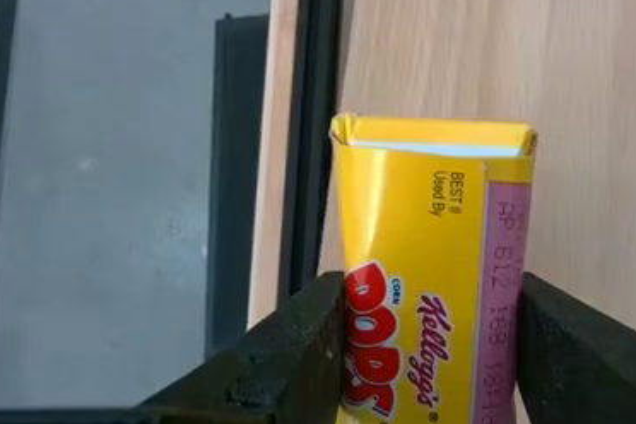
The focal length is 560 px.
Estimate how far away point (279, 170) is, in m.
0.288
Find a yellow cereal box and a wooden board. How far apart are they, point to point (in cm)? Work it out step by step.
Yellow cereal box: pixel (435, 175), depth ≈ 8.7 cm
Wooden board: pixel (606, 12), depth ≈ 23.3 cm
Difference across the image ≈ 11.5 cm
Depth difference = 23.3 − 8.7 = 14.6 cm
Total distance = √(difference across the image² + depth difference²) = √(11.5² + 14.6²) = 18.6 cm
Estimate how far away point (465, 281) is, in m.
0.087
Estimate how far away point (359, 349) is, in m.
0.091
